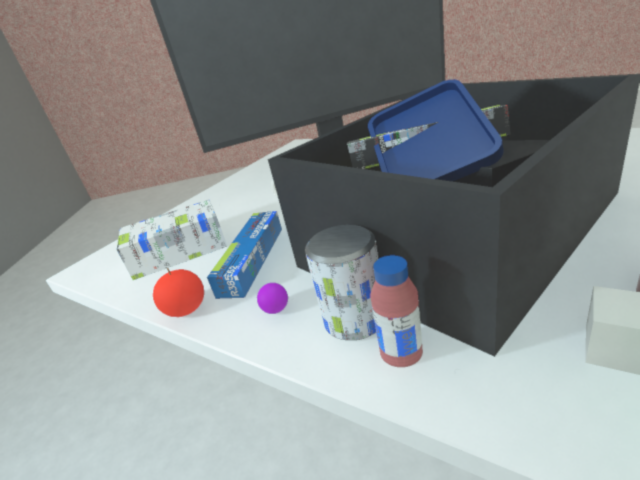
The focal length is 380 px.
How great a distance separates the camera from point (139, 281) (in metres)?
0.633

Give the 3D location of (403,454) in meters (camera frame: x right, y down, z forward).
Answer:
(0.247, 0.633, 1.126)

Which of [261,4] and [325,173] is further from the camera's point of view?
[261,4]

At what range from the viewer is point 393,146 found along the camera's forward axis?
0.508 m

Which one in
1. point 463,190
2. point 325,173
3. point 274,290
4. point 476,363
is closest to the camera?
point 463,190

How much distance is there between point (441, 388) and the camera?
0.347m

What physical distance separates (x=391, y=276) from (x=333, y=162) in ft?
0.900

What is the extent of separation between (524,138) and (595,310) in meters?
0.392

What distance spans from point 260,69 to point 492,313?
2.024 ft

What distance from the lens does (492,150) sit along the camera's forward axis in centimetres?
40.9

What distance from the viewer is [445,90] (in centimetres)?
52.5

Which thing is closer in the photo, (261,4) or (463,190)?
(463,190)

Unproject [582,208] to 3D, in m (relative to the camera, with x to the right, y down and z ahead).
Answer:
(0.314, -0.038, 0.456)

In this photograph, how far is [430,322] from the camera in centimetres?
41.0

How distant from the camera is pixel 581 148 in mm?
395

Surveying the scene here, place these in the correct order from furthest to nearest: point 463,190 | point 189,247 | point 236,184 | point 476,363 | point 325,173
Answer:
point 236,184 > point 189,247 > point 325,173 > point 476,363 > point 463,190

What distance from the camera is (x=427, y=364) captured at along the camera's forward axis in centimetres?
37.3

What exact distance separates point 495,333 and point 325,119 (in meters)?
0.592

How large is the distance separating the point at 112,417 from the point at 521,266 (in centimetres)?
162.2

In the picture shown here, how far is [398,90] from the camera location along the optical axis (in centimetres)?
82.9

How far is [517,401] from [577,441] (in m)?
0.047

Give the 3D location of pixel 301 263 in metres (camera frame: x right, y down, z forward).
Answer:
(-0.027, 0.034, 0.559)
